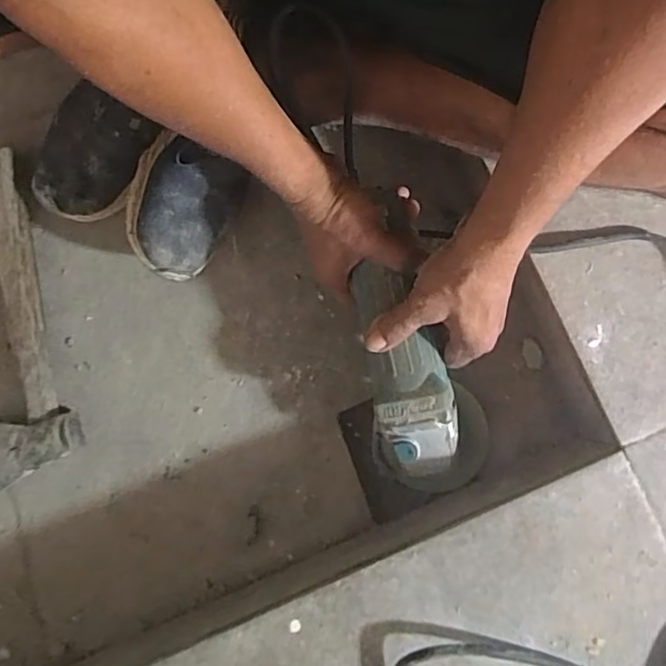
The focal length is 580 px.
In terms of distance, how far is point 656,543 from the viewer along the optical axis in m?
0.478

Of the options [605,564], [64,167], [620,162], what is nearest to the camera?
[620,162]

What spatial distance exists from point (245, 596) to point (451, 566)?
7.50 inches

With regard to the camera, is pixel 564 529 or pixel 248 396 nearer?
pixel 564 529

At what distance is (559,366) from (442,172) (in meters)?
0.216

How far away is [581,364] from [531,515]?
4.85 inches

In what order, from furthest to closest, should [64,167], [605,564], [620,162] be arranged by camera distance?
[64,167], [605,564], [620,162]

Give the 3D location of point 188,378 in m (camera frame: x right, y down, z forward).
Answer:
(-0.137, 0.035, 0.580)

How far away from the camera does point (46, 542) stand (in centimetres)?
57.4

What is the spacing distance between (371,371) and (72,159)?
357 millimetres

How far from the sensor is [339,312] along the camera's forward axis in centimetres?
58.2

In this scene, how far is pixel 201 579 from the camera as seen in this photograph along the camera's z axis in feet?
1.869

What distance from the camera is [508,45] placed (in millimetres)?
386

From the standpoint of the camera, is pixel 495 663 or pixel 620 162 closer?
pixel 620 162

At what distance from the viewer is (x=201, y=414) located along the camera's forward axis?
578mm

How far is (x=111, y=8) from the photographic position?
11.20 inches

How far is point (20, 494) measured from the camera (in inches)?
22.47

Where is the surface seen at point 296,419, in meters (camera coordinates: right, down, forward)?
(-0.034, 0.073, 0.579)

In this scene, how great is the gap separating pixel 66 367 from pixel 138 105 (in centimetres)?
31.1

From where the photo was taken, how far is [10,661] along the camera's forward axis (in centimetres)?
56.7

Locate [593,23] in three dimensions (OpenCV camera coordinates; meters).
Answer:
(0.146, -0.173, 0.291)

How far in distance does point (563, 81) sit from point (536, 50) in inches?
1.52

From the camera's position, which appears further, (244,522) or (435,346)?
(244,522)
